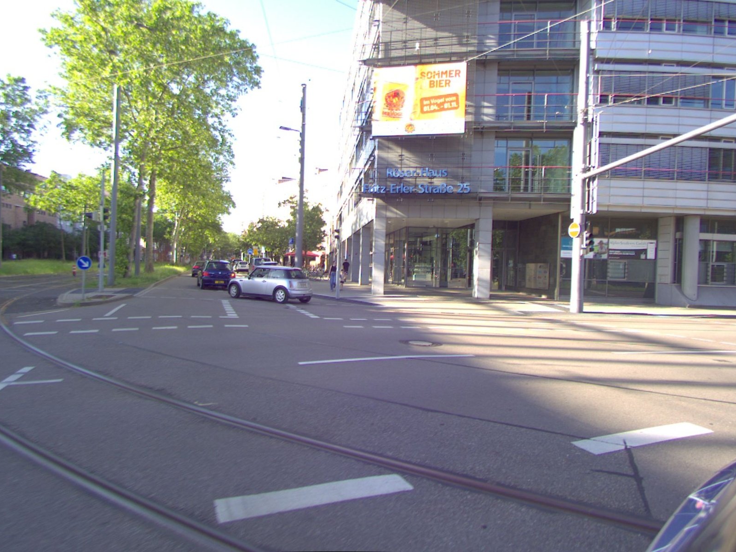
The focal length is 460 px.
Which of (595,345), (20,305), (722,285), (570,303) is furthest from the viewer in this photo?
(722,285)

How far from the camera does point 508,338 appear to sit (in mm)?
9858

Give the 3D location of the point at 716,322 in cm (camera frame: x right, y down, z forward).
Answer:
(1184, 152, 1645)

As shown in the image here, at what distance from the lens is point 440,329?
36.6ft

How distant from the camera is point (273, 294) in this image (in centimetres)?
1734

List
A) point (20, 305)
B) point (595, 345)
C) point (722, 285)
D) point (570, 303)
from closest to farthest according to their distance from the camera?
point (595, 345)
point (20, 305)
point (570, 303)
point (722, 285)

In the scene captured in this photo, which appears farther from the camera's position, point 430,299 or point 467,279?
point 467,279

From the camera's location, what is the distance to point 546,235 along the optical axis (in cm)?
2541

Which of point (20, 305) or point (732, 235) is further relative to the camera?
point (732, 235)

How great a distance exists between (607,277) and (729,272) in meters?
5.68

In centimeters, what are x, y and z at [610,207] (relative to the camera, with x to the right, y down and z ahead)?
(1108, -305, 2176)

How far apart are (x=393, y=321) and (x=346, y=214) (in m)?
33.1

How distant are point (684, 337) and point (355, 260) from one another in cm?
2583

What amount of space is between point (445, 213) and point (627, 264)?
377 inches

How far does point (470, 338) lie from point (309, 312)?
242 inches

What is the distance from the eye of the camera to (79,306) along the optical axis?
41.9 ft

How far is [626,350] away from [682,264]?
18.0 meters

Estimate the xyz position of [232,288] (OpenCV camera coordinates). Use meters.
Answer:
(-5.55, 0.48, 18.34)

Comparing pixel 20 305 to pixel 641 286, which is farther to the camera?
pixel 641 286

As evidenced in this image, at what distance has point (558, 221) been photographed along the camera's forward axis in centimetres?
2428

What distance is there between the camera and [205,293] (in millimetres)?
20800

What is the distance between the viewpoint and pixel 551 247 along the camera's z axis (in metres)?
25.0

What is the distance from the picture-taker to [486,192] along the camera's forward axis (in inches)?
865
